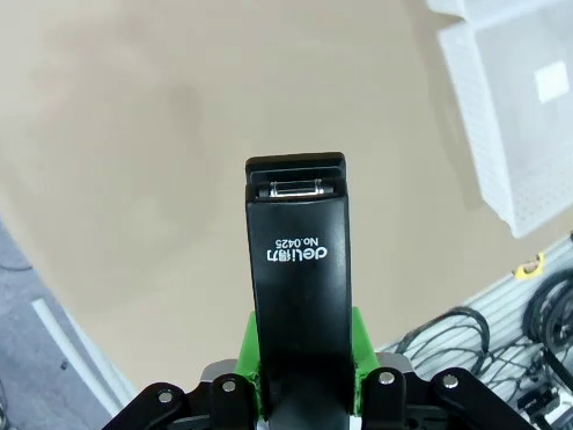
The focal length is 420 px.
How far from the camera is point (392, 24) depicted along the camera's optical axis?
0.348m

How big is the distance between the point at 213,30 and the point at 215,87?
0.050m

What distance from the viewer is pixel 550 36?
0.368 meters

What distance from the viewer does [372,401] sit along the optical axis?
98 mm

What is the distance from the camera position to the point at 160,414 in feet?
0.314

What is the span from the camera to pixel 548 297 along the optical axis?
0.717 metres

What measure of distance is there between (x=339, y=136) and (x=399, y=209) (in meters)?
0.105

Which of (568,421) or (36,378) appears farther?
(36,378)

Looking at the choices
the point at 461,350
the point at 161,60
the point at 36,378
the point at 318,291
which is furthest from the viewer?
the point at 36,378

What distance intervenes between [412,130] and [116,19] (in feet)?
0.965

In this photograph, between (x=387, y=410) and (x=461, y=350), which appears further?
(x=461, y=350)

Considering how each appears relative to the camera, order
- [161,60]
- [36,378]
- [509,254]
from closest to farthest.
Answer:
1. [161,60]
2. [509,254]
3. [36,378]

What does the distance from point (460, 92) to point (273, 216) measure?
1.096ft

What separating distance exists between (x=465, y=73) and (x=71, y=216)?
15.40 inches

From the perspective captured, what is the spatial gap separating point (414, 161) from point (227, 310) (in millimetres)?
253

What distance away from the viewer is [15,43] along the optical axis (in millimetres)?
297

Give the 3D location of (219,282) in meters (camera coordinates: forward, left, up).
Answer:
(0.427, 0.070, -0.070)

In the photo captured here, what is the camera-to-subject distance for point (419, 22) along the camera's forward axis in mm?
349

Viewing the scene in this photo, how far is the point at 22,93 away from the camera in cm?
31.6

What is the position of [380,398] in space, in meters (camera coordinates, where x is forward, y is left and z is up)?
(0.099, -0.024, -0.047)

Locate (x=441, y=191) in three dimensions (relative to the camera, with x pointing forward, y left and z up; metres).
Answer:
(0.426, -0.166, 0.025)

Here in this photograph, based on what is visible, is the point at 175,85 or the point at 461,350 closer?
the point at 175,85

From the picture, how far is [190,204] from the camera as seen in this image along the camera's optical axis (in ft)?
1.273
